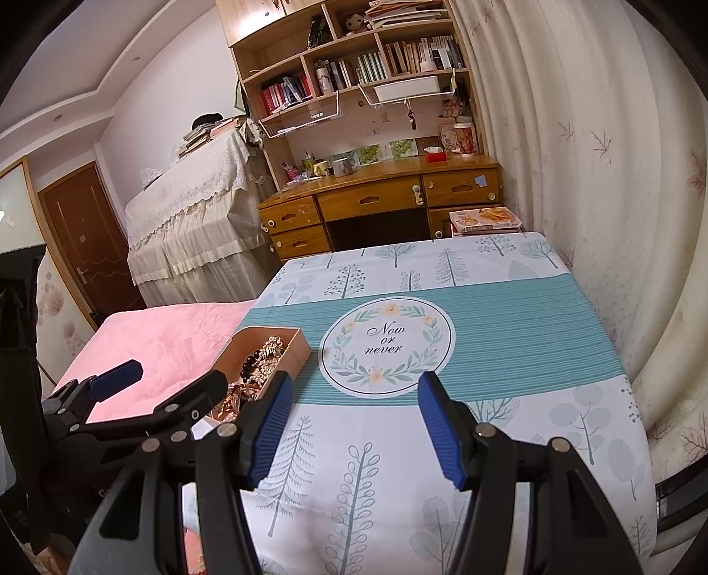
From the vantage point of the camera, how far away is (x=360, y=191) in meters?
1.184

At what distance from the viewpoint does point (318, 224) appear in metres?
1.327

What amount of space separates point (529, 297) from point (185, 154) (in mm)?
2043

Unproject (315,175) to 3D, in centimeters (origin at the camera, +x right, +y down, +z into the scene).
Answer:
(-23.1, -68.2, 155.5)

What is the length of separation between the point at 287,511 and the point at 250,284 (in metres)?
1.426

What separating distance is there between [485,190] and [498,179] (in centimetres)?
7.5

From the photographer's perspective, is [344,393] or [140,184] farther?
[140,184]

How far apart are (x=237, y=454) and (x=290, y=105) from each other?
168.0 centimetres

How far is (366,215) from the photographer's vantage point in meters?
1.265

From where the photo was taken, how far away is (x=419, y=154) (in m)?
1.468

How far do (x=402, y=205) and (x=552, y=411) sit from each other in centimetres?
106.9

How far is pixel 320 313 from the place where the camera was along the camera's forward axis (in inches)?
19.54

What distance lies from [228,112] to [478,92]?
1.464 meters

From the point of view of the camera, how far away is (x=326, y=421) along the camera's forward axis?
0.302 m

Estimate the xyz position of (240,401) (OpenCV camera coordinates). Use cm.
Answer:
(-15.8, 15.5, 32.9)

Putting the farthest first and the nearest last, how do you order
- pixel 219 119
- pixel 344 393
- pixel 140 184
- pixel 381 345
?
pixel 140 184 > pixel 219 119 > pixel 381 345 > pixel 344 393

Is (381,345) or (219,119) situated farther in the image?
(219,119)

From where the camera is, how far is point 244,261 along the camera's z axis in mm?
1435

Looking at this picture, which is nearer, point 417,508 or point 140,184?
point 417,508

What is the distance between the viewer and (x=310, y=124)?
1292 millimetres

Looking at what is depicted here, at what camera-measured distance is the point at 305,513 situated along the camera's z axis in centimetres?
20.5

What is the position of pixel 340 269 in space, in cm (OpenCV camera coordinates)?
(-3.1, -4.1, 61.9)

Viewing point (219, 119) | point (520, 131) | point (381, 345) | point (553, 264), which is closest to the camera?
point (381, 345)
